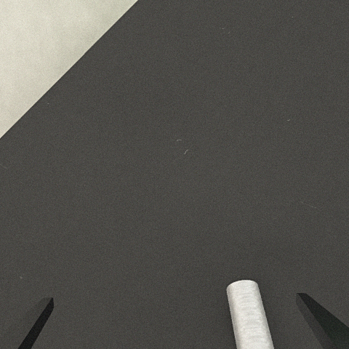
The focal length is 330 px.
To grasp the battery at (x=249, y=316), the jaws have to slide right.
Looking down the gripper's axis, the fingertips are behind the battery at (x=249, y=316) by 30 mm.
